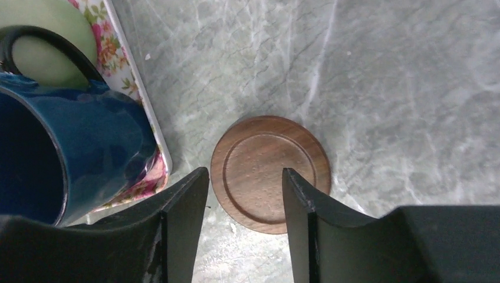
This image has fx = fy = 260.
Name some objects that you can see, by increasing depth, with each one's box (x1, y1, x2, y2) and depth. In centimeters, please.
blue mug: [0, 26, 157, 226], 12.8 cm
light green bowl: [0, 0, 97, 88], 15.0 cm
round wooden coaster: [210, 116, 331, 234], 19.1 cm
floral tray: [68, 0, 172, 211], 20.7 cm

